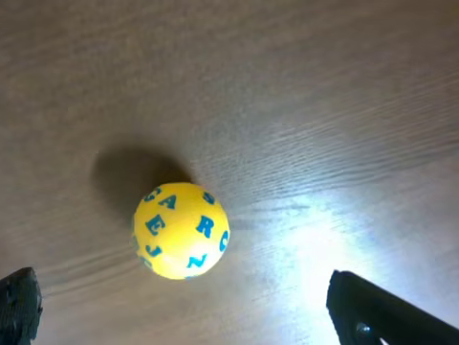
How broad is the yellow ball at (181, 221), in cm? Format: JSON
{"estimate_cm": 6.2}
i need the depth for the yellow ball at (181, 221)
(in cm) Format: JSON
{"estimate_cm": 18.8}
